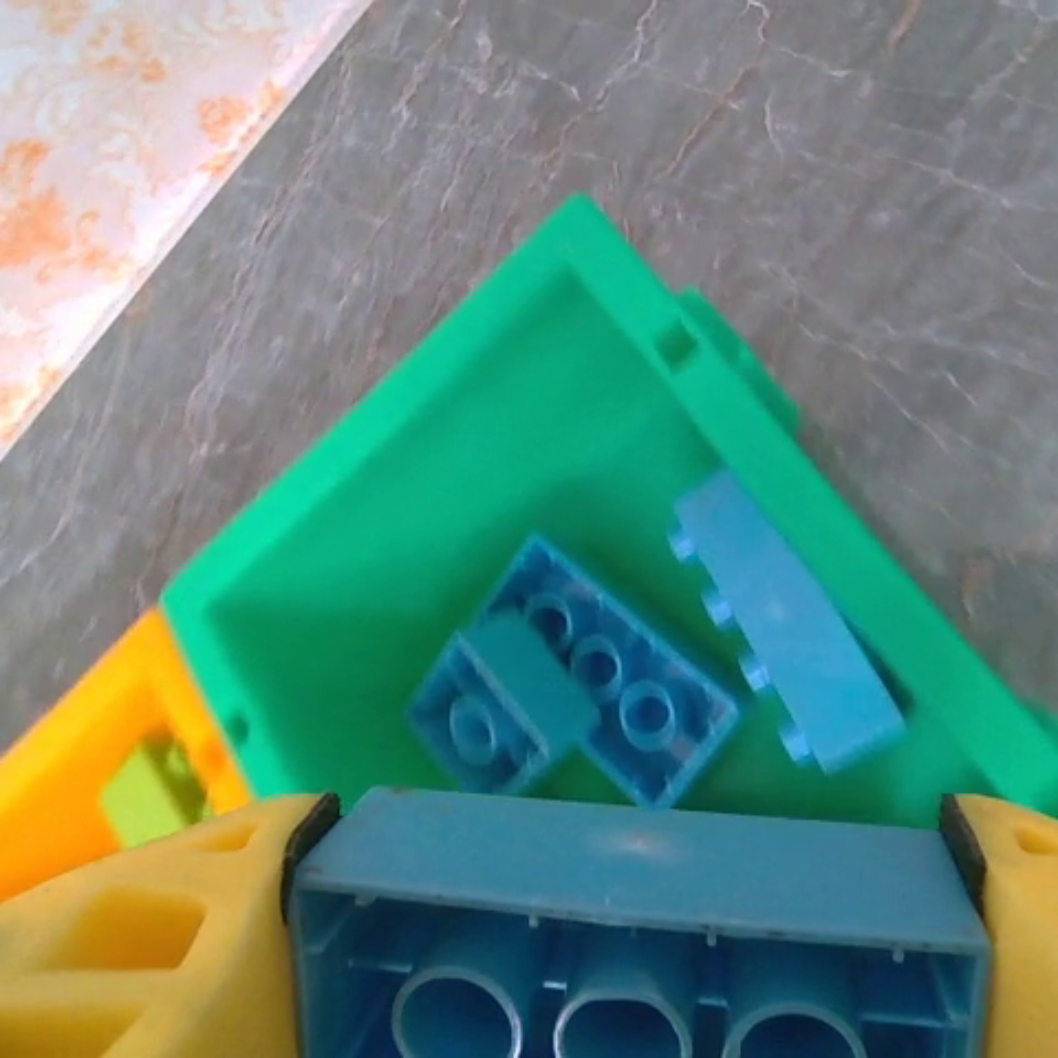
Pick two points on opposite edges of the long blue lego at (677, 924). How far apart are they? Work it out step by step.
Physical span ≈ 6.1 cm
Edges: (294, 924), (981, 924)
Span in the image = 981 - 294 = 687 px
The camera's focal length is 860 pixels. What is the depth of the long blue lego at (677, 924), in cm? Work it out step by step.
Depth = focal length × physical span / span in the image = 860 × 6.1 / 687 = 7.6 cm
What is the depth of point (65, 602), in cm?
30.0
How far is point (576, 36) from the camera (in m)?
0.244
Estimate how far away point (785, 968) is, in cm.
7.1
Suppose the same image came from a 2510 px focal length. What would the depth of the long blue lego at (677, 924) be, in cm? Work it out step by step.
Depth = focal length × physical span / span in the image = 2510 × 6.1 / 687 = 22.3 cm
